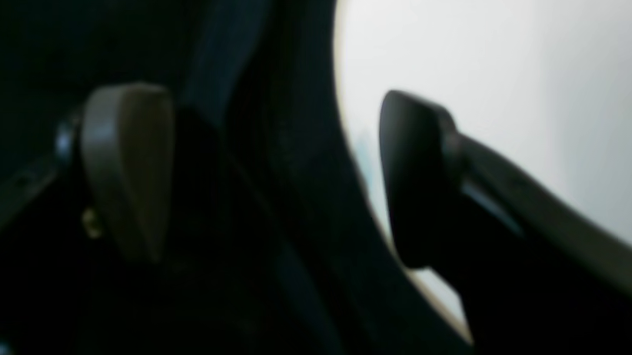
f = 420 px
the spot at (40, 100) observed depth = 0.100 m
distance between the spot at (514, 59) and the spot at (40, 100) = 0.137 m
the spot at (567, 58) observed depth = 0.139 m
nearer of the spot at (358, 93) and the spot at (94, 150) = The spot at (94, 150)
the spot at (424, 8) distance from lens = 0.132 m
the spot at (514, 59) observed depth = 0.136 m
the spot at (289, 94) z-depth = 0.107 m
